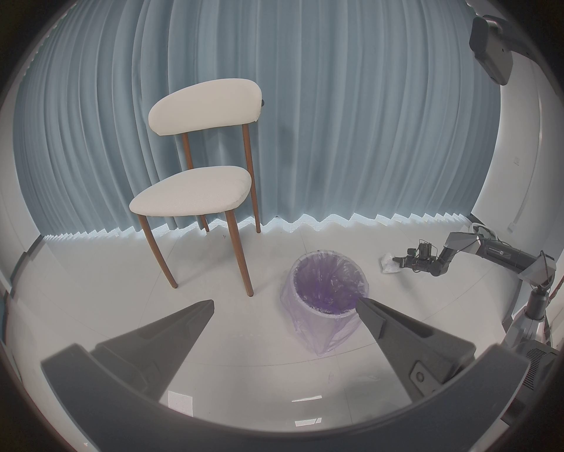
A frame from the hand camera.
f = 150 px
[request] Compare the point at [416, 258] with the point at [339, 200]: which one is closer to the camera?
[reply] the point at [416, 258]
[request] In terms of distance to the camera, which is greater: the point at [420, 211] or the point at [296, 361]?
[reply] the point at [420, 211]
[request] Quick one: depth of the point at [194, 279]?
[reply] 65.2 cm
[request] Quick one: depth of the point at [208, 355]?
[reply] 40.3 cm
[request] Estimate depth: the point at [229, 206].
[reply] 36.2 cm
